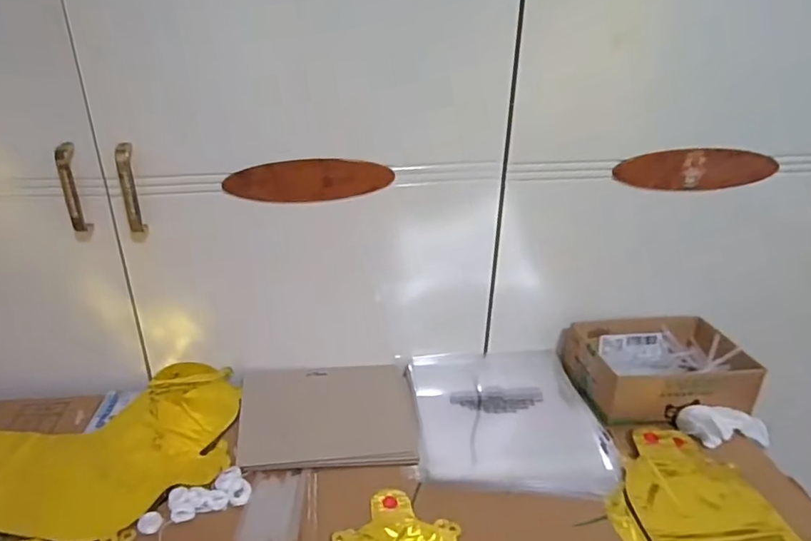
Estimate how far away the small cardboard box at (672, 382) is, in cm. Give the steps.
Opposite edges: (566, 374), (762, 365)
Real size ≈ 24.5 cm
Size in pixels = sqrt((762 - 566)^2 + (374 - 365)^2) = 196 px
Focal length ≈ 540 px
Depth = focal length * real size / size in pixels = 540 * 24.5 / 196 = 67.5 cm
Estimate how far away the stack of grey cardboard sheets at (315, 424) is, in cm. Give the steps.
Opposite edges: (237, 421), (415, 413)
Real size ≈ 21.6 cm
Size in pixels = sqrt((415 - 237)^2 + (421 - 413)^2) = 178 px
Depth = focal length * real size / size in pixels = 540 * 21.6 / 178 = 65.5 cm
